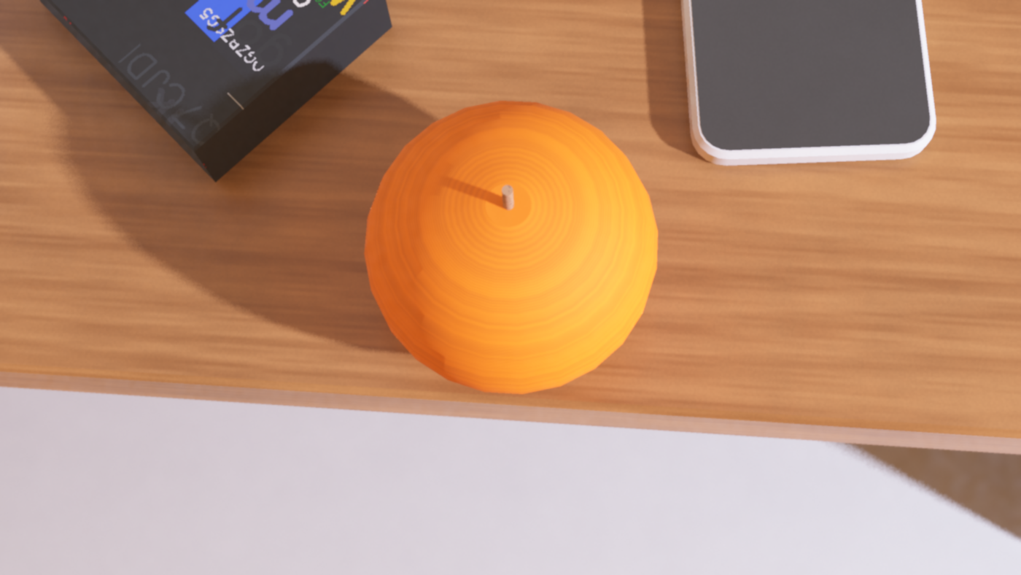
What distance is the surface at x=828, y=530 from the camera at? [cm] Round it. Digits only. 104
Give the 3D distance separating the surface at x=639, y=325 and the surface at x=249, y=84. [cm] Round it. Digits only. 12
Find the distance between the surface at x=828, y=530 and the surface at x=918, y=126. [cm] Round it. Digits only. 72
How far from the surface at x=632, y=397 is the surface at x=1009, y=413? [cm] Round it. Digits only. 10
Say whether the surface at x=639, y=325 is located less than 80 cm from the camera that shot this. Yep.
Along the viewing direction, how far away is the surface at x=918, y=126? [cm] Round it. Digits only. 37
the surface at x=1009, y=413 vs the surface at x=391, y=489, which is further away surface at x=391, y=489
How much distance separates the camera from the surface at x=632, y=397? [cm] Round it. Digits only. 36
